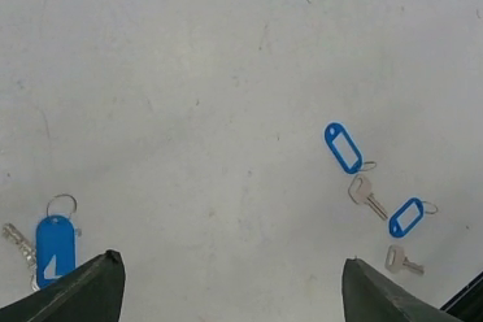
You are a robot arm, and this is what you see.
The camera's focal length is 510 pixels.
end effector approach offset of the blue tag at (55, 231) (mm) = 99
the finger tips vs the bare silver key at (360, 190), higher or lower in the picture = lower
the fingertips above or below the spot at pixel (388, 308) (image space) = above
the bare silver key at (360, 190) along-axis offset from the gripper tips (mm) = 211
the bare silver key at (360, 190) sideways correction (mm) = 100 to the right
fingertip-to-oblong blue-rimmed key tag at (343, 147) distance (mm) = 302
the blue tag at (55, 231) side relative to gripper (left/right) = left
